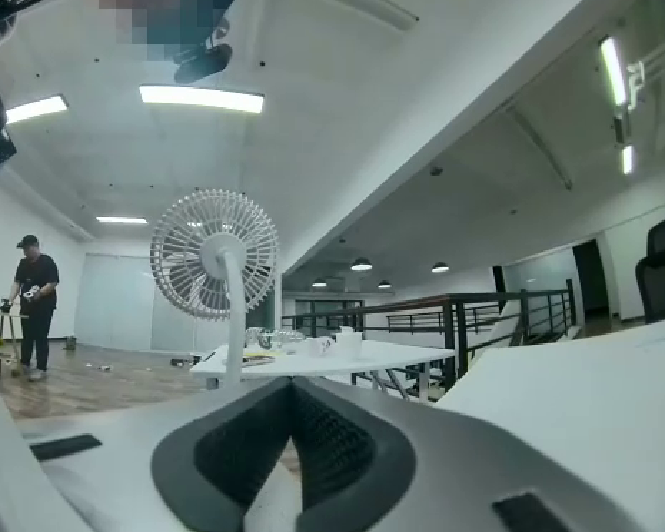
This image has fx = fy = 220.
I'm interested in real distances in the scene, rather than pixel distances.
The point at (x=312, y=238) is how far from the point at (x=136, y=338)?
445 cm.
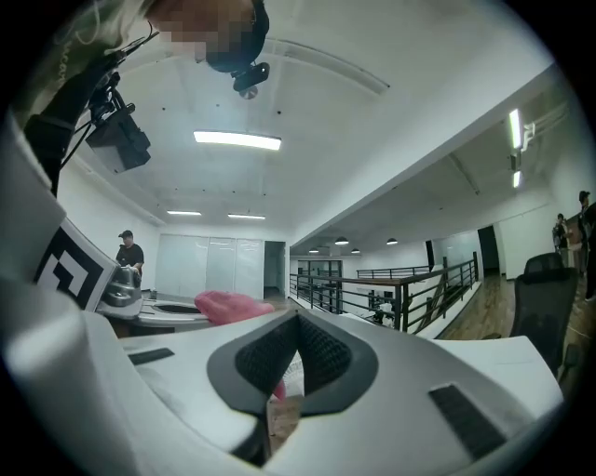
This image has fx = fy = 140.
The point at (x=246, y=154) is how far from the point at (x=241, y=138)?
143 cm.
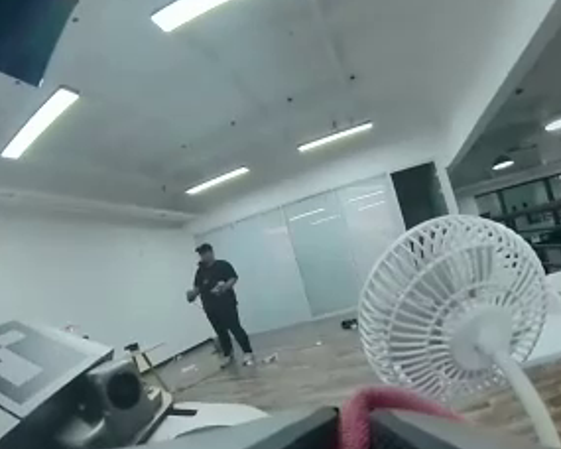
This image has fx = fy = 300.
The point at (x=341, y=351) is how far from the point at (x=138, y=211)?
394 cm.
